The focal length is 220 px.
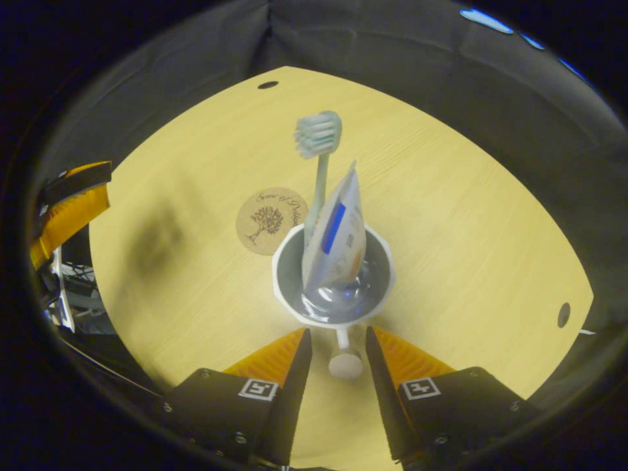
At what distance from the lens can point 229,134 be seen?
312mm

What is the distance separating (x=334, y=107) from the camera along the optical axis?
304mm

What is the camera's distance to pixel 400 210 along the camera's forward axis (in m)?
0.23

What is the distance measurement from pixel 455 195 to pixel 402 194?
7.8 centimetres

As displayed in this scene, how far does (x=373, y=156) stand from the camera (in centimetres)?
25.6

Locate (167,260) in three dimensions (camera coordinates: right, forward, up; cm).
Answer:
(-21.2, 24.6, -3.7)

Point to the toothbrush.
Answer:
[318,150]

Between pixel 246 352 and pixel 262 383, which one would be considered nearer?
pixel 262 383

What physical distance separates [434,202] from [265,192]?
214mm

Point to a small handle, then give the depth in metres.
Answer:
[344,356], 0.102 metres

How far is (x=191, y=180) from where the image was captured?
288 millimetres

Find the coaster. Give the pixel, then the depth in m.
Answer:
[271,219], 0.248 m

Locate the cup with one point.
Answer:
(334, 282)

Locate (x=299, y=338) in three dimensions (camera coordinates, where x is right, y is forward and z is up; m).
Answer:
(-0.012, 0.128, -0.079)

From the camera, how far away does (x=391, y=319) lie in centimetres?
19.3

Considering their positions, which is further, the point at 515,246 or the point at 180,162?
the point at 180,162

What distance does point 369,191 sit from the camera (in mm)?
240

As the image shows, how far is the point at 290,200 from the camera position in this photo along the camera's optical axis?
0.836ft

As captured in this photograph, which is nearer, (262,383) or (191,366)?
(262,383)

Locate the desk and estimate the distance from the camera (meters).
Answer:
(460, 216), 0.218 meters

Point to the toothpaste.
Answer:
[335,235]

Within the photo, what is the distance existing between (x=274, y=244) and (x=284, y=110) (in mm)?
282

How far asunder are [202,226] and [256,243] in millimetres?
88
